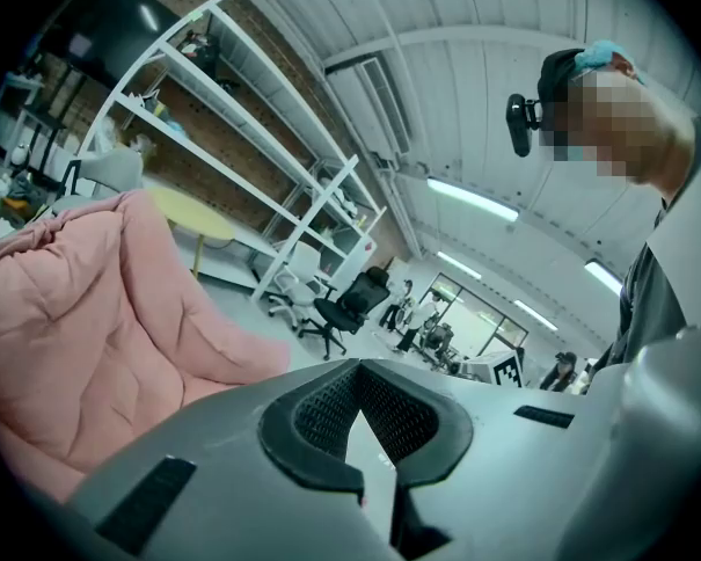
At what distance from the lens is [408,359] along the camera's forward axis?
3746 mm

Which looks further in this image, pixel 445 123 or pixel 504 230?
pixel 504 230

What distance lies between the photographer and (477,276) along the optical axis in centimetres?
378.7

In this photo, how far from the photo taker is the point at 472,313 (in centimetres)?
500.3

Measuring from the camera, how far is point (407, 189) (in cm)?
327.3

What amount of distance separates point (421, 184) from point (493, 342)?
521.3 cm

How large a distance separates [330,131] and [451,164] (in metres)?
1.708

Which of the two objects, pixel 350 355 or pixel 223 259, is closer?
pixel 223 259

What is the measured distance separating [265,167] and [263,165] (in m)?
0.040

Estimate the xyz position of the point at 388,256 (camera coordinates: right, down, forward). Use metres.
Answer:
(1.114, -0.692, 5.014)

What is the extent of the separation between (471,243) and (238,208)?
4.325m

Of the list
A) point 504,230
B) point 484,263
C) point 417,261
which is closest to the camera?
point 504,230

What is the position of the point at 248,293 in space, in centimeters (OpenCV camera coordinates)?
(-120.1, 16.2, 191.9)

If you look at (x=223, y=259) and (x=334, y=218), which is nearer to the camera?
(x=223, y=259)

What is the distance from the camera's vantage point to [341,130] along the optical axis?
201.5cm

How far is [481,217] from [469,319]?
151.95 inches

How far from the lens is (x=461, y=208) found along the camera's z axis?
8.566ft

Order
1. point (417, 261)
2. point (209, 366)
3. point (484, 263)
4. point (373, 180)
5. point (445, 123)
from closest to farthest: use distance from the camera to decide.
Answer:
point (209, 366)
point (445, 123)
point (373, 180)
point (484, 263)
point (417, 261)

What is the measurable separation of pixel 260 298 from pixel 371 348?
2.031 metres

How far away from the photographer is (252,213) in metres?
1.961

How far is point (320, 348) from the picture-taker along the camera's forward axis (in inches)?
78.29

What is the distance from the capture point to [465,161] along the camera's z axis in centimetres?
172.1

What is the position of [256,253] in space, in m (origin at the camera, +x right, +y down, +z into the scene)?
(-1.252, -0.357, 2.181)
